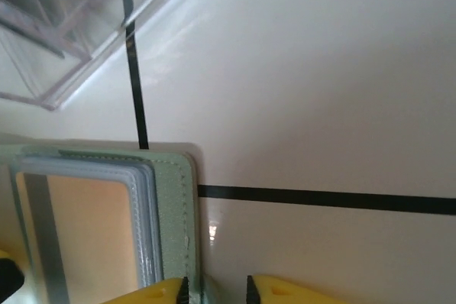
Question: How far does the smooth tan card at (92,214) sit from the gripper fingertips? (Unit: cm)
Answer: 5

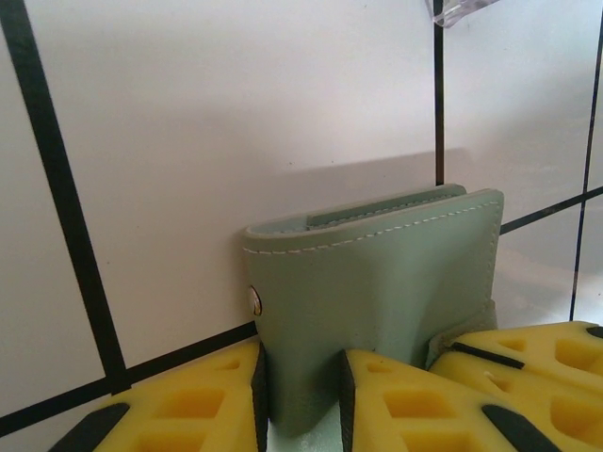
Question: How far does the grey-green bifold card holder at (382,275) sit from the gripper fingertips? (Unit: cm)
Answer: 3

